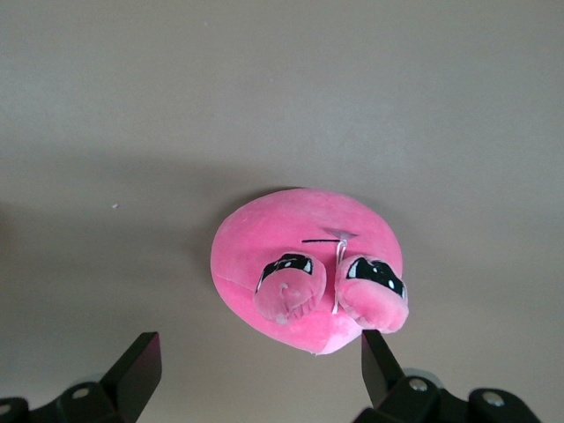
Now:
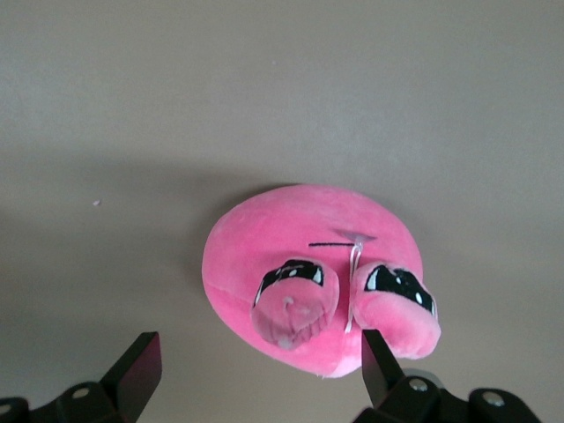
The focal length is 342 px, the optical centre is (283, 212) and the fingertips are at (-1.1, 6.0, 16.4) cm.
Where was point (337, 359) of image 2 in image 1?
[326, 337]
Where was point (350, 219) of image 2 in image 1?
[337, 219]
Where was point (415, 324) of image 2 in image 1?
[386, 304]
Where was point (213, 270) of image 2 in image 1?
[221, 264]
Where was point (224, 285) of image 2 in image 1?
[230, 276]
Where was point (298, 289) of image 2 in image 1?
[292, 277]
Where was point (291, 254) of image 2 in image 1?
[286, 249]
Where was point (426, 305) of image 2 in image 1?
[397, 290]
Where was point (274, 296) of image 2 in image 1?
[272, 283]
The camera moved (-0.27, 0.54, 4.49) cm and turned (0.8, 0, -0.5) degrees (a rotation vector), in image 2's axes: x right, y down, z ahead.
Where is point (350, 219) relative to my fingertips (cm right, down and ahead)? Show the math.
Same point in image 1: (337, 219)
Lens distortion: small
Without the rotation = (337, 219) rotated by (-0.8, 0, 0.5) degrees = (337, 224)
Disparity in x = 337 - 350 = -13 px
Pixels from centre = 337 - 283 = 54 px
Depth = (focal length × move right - pixels from centre × move ahead) / disparity = (342 × (-0.27) - 54 × 4.49) / (-13) = (-92.34 - 242.46) / (-13) = -334.8 / (-13) = 25.8 cm
Right of the camera = (x - centre x) × depth / focal length = (350 - 283) × 25.8 / 342 = 5.1 cm
Down from the camera = (y - centre y) × depth / focal length = (219 - 212) × 25.8 / 342 = 0.5 cm
Offset = (right, down, depth) - fingertips = (5.1, 0.5, 25.8) - (-1.1, 6.0, 16.4) = (6.2, -5.5, 9.4) cm
If I closed now, would that point be between the fingertips? no
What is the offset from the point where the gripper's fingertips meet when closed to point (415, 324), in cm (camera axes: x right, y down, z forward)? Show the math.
Same point in image 1: (386, 304)
Lens distortion: small
Without the rotation = (386, 304) rotated by (-0.8, 0, 0.5) degrees = (386, 310)
Disparity in x = 386 - 415 = -29 px
Pixels from centre = 386 - 283 = 103 px
Depth = (focal length × move right - pixels from centre × move ahead) / disparity = (342 × (-0.27) - 103 × 4.49) / (-29) = (-92.34 - 462.47) / (-29) = -554.81 / (-29) = 19.1 cm
Right of the camera = (x - centre x) × depth / focal length = (415 - 283) × 19.1 / 342 = 7.4 cm
Down from the camera = (y - centre y) × depth / focal length = (324 - 212) × 19.1 / 342 = 6.3 cm
Offset = (right, down, depth) - fingertips = (7.4, 6.3, 19.1) - (-1.1, 6.0, 16.4) = (8.5, 0.3, 2.7) cm
If I closed now, would that point be between the fingertips? no
